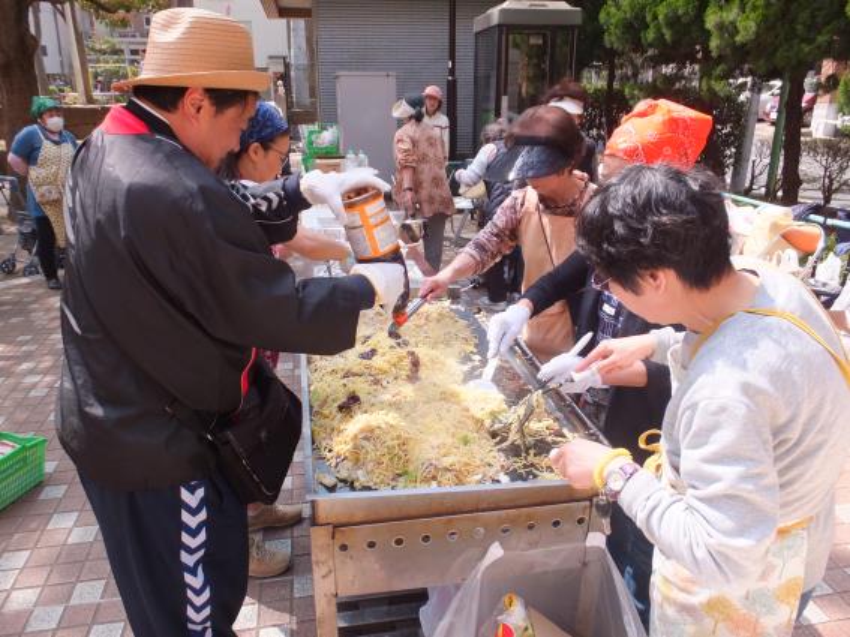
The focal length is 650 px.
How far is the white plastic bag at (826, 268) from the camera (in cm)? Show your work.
Edge pixels: (831, 251), (831, 285)
Real span ≈ 24.4 cm
Span in pixels = 285 - 251 = 34 px
Distance = focal length × real span / span in pixels = 650 × 24.4 / 34 = 466.5 cm
